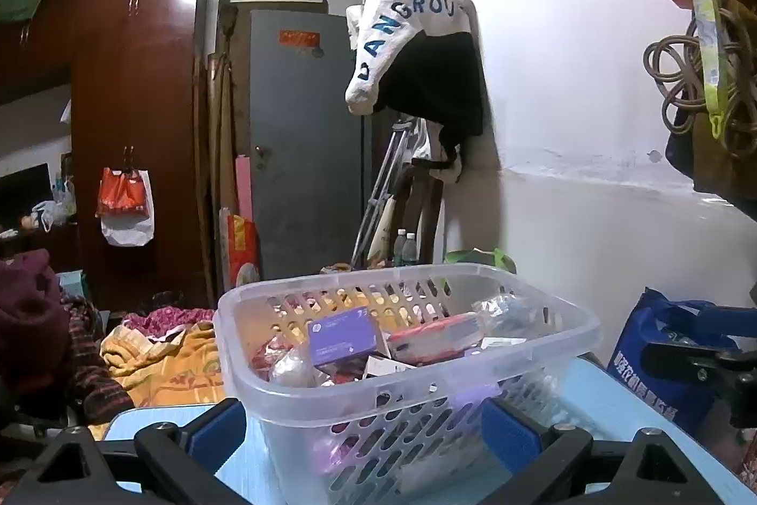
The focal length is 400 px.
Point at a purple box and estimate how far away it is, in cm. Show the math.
Location: (343, 339)
Edge pixels: (311, 357), (382, 333)
Apparent span = √((382 − 311)² + (357 − 333)²) = 75 px
True span ≈ 5.9 cm
Distance from the camera = focal length × true span / apparent span = 400 × 5.9 / 75 = 31.5 cm
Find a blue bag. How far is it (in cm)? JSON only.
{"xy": [659, 320], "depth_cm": 63.9}
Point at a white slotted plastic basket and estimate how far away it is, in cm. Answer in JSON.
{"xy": [364, 446], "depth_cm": 23.3}
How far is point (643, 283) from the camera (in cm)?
72.6
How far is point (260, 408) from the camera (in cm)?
19.5
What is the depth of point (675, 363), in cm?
14.2
